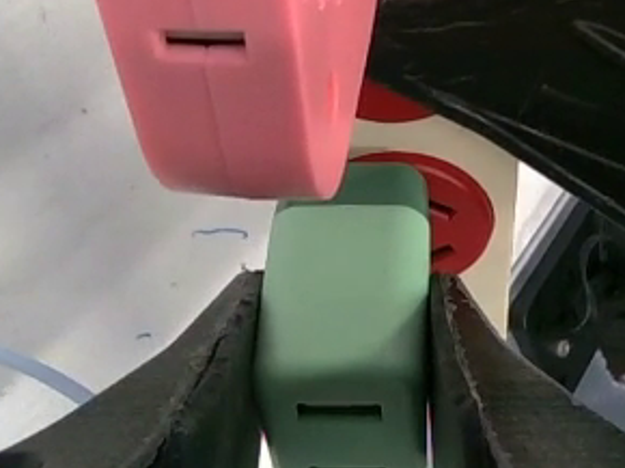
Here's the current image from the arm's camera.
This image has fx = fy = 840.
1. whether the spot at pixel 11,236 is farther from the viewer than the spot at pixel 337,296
yes
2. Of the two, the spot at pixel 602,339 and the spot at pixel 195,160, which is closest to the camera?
the spot at pixel 195,160
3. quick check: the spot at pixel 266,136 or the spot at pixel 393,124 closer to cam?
The closer one is the spot at pixel 266,136.
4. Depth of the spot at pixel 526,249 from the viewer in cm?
Roughly 43.9 centimeters from the viewpoint.
